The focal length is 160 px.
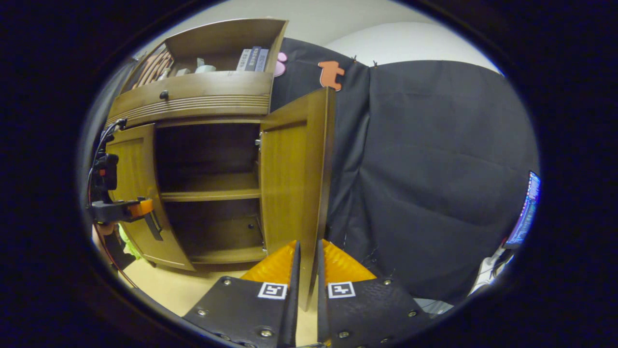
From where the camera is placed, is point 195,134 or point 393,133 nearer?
point 195,134

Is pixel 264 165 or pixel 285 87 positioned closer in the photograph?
pixel 264 165

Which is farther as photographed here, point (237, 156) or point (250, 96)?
point (237, 156)

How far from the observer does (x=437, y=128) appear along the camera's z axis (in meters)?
0.447

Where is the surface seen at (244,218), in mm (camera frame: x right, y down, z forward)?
(-300, 213, 650)

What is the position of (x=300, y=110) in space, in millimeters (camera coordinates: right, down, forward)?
(-9, -74, 138)

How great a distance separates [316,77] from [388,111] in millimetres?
441

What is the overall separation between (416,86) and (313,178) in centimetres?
81.7

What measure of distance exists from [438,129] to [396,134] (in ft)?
0.729

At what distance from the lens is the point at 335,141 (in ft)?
2.538

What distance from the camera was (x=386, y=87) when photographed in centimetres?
65.9

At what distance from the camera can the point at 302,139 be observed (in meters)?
0.144

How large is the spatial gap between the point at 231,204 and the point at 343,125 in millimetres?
702

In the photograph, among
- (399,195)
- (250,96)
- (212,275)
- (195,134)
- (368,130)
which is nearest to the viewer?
(250,96)

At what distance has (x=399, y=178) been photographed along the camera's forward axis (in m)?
0.615

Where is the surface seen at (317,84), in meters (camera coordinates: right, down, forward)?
(0.042, -0.563, 0.688)

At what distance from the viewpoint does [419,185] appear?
0.524 metres

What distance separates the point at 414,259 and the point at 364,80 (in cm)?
113.1

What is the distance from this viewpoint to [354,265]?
92mm

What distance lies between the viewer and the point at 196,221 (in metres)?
0.527

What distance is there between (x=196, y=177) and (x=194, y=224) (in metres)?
0.269

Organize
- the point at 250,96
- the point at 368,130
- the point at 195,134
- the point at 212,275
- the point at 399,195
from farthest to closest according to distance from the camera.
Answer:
the point at 368,130
the point at 399,195
the point at 195,134
the point at 212,275
the point at 250,96

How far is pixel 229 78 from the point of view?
241 millimetres
